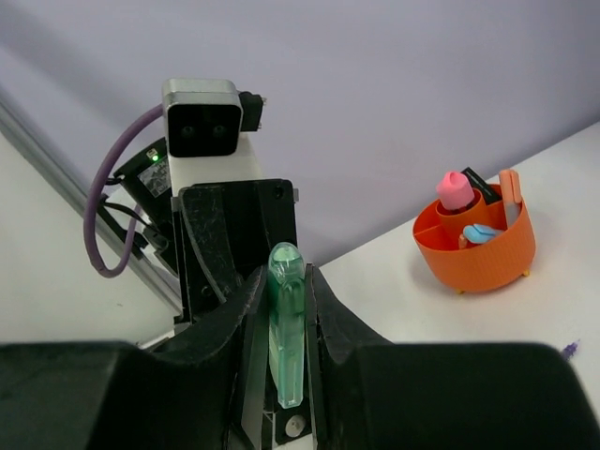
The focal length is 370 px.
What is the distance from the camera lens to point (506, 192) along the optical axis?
1.532ft

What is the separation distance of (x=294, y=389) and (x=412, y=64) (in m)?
0.625

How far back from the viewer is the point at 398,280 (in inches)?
24.13

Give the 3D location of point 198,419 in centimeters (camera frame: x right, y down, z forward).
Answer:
(-1.6, 3.0, 5.7)

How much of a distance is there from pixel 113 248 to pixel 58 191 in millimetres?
149

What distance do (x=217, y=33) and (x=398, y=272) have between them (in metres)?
0.499

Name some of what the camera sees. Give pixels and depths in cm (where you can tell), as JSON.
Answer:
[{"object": "small round orange plastic pot", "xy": [487, 252], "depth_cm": 44.5}, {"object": "purple cable", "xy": [92, 217]}]

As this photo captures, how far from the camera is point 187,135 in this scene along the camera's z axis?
0.685 ft

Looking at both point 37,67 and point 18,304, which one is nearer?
point 37,67

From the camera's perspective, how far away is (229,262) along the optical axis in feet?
0.644

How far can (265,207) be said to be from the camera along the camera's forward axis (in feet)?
0.698

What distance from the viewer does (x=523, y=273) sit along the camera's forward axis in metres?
0.487

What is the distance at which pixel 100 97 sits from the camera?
2.128ft

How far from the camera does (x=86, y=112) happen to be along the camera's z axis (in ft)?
2.164

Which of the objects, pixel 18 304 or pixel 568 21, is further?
pixel 18 304

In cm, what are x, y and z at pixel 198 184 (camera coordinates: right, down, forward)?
(-6.0, -2.5, 21.4)

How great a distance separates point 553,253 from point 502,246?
109 mm

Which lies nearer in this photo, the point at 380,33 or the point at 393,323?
the point at 393,323
